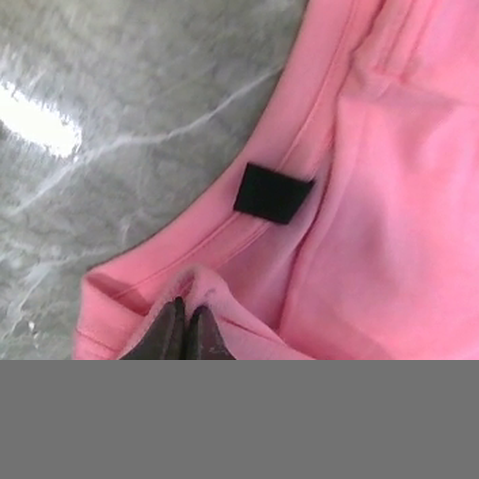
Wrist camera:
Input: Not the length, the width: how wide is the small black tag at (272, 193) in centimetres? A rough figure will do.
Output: 2 cm.
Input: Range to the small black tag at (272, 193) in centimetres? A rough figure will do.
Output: 17 cm.
